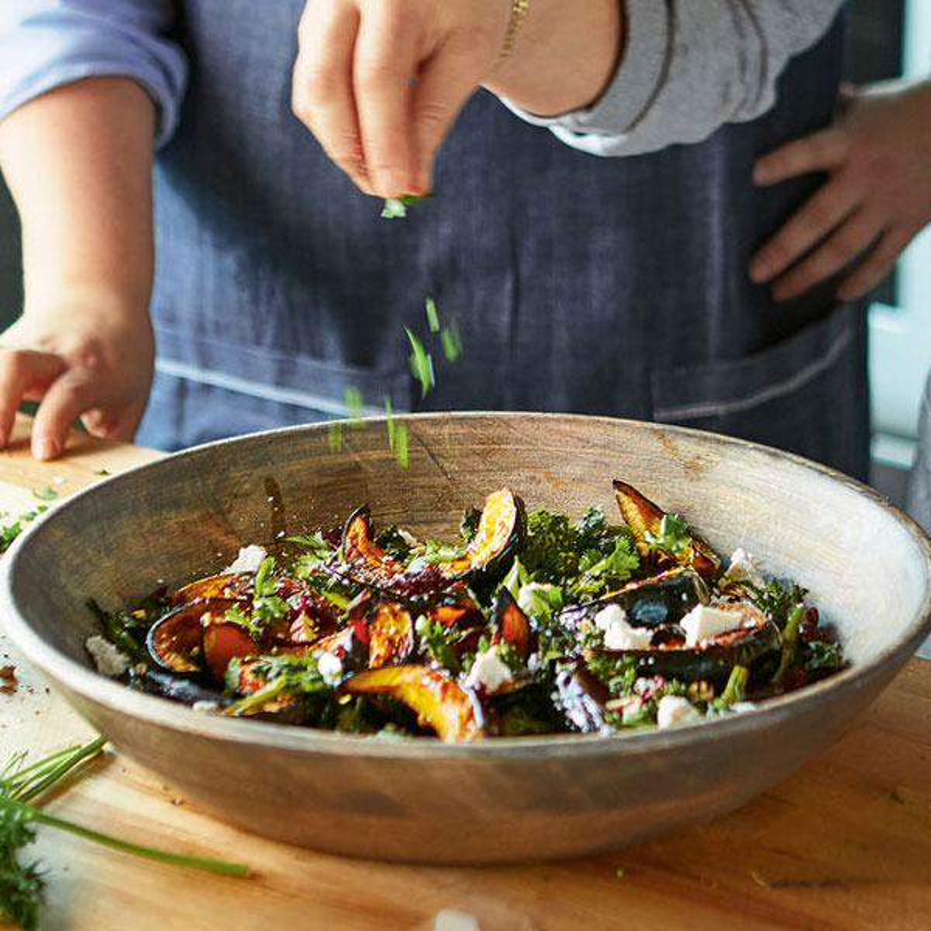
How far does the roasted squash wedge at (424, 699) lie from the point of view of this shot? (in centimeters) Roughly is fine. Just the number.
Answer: 82
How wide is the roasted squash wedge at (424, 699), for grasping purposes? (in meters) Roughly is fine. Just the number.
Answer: 0.02
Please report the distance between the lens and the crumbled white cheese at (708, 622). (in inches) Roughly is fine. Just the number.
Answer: 34
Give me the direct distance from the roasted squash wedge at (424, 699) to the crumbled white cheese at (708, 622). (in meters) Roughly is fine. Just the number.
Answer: 0.14
